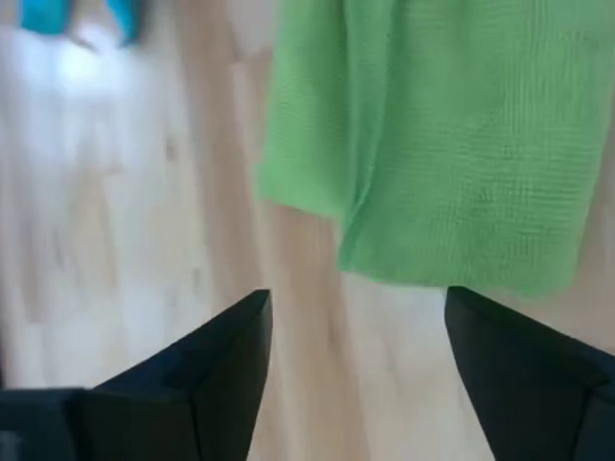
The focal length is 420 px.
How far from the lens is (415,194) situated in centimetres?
15.0

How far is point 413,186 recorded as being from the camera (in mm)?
151

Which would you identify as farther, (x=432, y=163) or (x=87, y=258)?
(x=87, y=258)

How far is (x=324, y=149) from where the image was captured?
172mm

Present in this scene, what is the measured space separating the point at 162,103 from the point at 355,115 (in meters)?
0.14

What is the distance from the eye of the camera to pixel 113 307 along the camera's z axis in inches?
11.17

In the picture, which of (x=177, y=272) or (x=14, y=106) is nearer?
(x=177, y=272)

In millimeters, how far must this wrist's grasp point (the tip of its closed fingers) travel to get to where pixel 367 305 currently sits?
66

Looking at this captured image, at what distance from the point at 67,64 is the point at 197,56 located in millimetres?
142

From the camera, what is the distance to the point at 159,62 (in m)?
0.24

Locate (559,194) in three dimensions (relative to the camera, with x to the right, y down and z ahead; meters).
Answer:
(0.077, -0.011, 0.125)

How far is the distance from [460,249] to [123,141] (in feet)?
0.73

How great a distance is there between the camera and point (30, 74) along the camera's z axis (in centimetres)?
33.9

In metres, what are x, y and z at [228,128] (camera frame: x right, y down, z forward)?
(-0.040, -0.052, 0.215)

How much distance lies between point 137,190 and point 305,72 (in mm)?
145

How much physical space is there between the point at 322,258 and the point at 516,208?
8.3cm

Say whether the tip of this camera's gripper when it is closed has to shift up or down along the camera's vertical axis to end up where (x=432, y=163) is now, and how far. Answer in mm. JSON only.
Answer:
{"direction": "up", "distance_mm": 44}

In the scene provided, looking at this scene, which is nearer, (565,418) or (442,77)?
(565,418)

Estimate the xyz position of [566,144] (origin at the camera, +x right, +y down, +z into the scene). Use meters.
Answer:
(0.079, -0.026, 0.123)

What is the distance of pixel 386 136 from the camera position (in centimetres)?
15.5

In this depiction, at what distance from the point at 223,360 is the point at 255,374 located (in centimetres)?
2.2

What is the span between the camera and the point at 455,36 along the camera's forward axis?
0.463 feet

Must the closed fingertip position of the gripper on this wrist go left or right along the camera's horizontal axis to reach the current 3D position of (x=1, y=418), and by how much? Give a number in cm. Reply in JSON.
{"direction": "left", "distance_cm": 3.9}

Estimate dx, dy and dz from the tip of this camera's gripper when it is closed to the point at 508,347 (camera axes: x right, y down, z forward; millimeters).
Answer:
(24, 1, -34)

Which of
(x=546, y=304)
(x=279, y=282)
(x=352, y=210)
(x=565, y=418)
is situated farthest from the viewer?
(x=279, y=282)

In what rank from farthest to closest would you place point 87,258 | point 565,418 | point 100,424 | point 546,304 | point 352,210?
point 87,258 > point 352,210 > point 546,304 > point 565,418 > point 100,424

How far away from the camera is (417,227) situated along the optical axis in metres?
0.15
